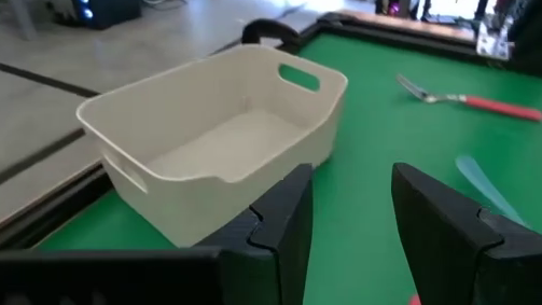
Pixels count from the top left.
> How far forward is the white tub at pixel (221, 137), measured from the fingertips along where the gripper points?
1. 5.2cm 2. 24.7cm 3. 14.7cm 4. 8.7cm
2
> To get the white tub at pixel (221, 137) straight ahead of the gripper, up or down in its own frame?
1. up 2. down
2
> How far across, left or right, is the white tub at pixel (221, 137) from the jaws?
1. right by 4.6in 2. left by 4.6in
2
